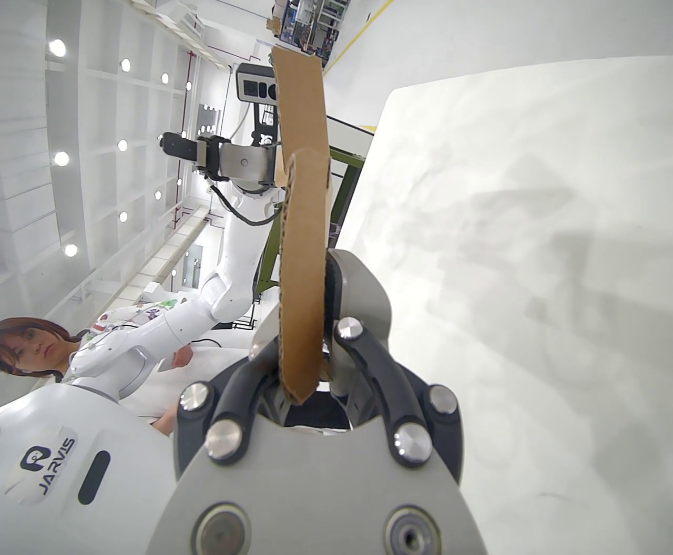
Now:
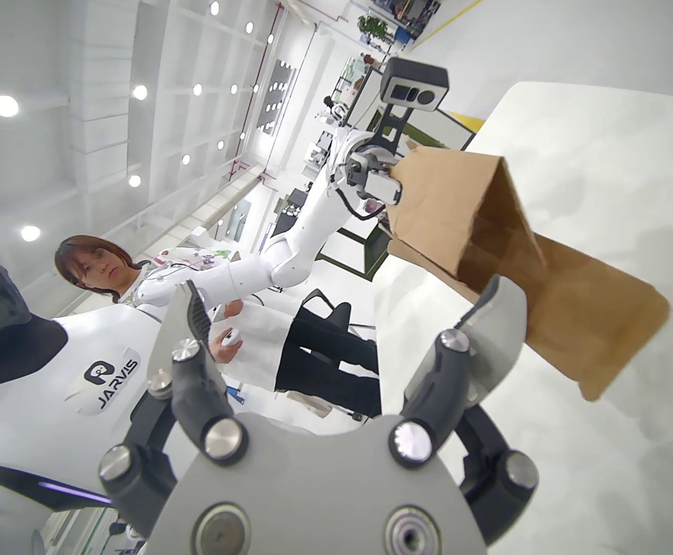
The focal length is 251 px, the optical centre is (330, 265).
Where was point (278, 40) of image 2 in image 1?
[197, 86]
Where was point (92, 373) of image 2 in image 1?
[28, 460]
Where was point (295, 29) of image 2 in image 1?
[211, 73]
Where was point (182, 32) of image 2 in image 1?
[96, 92]
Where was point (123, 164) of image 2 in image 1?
[55, 235]
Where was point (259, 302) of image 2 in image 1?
[215, 345]
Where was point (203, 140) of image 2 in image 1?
[138, 194]
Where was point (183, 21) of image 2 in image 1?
[95, 81]
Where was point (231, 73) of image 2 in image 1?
[155, 124]
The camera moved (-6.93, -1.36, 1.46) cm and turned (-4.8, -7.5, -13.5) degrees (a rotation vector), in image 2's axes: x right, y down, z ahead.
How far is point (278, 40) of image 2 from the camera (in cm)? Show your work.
Match in image 1: (197, 86)
Lens distortion: too large to triangulate
Estimated depth ≈ 574.0 cm
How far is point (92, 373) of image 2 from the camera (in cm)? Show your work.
Match in image 1: (28, 460)
Lens distortion: too large to triangulate
Estimated depth ≈ 31.5 cm
